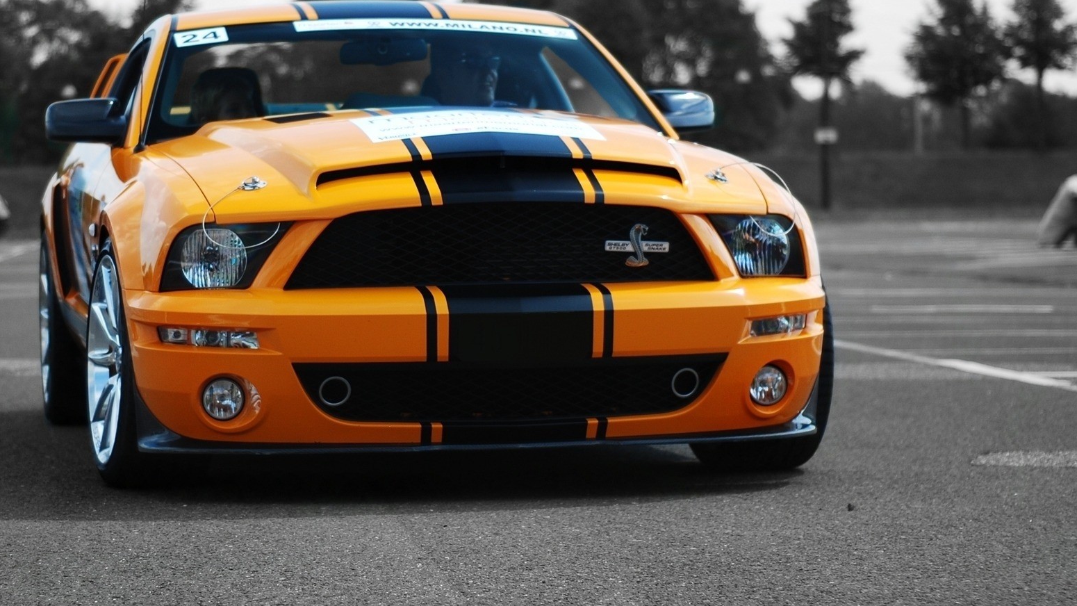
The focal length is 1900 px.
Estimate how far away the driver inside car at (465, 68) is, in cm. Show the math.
Edges: (423, 80), (498, 80)
Real size: about 25.8 cm
Apparent size = 498 - 423 = 75 px
Depth = focal length * real size / apparent size = 1900 * 25.8 / 75 = 653.6 cm
